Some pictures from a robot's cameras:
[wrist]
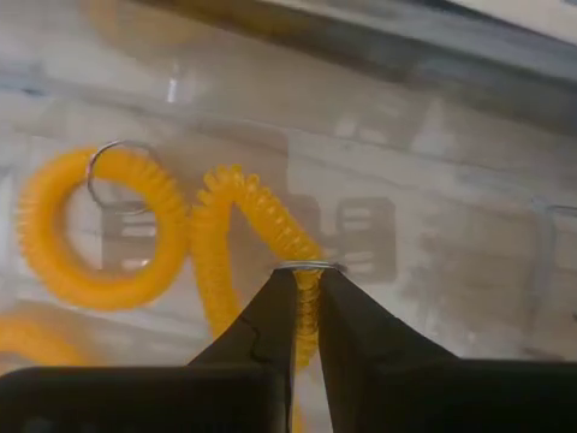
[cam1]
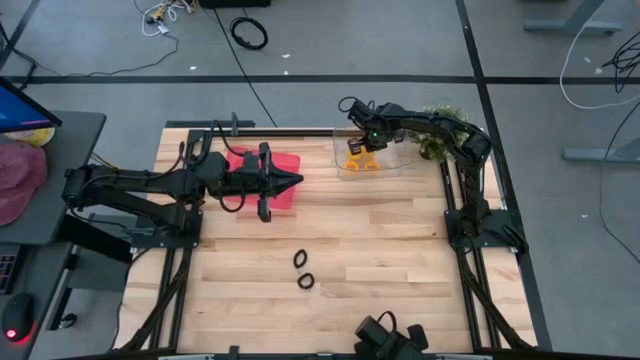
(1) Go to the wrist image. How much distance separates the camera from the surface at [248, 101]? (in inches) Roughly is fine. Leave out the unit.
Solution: 5
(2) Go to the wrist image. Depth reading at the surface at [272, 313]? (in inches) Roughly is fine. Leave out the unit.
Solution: 3
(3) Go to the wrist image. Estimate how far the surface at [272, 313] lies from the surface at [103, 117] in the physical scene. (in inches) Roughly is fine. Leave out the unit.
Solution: 4
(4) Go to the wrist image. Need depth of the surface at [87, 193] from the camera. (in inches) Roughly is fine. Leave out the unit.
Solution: 5
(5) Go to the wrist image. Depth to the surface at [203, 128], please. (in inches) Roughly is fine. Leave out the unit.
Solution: 5
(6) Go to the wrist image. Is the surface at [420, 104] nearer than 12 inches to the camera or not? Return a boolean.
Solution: True
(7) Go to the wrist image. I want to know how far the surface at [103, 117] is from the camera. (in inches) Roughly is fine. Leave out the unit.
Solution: 5
